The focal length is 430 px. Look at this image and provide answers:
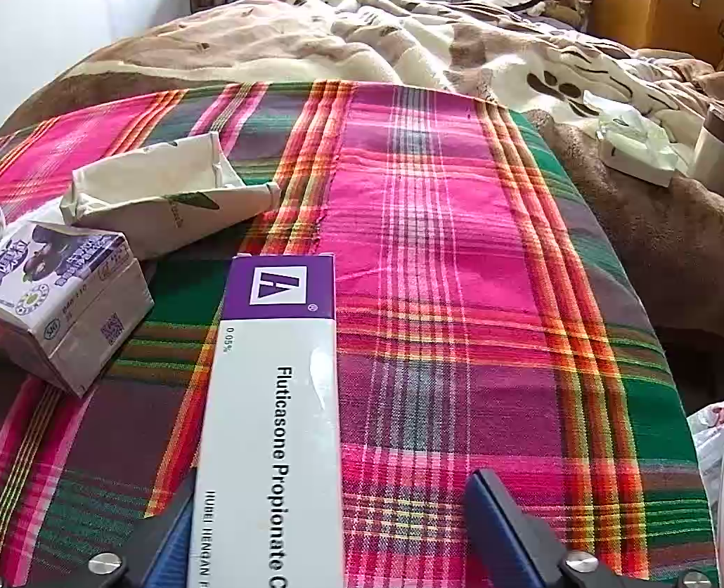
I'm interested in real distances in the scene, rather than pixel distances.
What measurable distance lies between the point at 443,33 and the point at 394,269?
744mm

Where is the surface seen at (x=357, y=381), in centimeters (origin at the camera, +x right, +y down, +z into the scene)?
(-0.1, 2.8, 13.8)

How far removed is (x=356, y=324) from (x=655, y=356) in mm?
128

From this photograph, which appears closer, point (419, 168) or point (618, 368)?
point (618, 368)

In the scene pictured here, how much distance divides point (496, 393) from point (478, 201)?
11.3cm

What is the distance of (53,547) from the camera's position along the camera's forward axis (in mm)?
90

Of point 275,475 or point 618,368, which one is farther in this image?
point 618,368

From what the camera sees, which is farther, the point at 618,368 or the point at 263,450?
the point at 618,368

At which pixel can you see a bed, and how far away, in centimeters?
[418, 55], 56.5 centimeters

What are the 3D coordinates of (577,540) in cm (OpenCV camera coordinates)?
(6.5, 6.9, 10.1)

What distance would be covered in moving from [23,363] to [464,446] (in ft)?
0.541

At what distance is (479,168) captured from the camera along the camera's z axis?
0.799ft

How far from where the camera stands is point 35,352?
114 mm

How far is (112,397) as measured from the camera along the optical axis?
0.130 meters

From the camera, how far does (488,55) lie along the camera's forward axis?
2.040 ft

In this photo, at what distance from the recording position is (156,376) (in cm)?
13.7

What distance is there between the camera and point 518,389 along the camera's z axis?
0.137 m

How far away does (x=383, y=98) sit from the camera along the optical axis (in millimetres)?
313
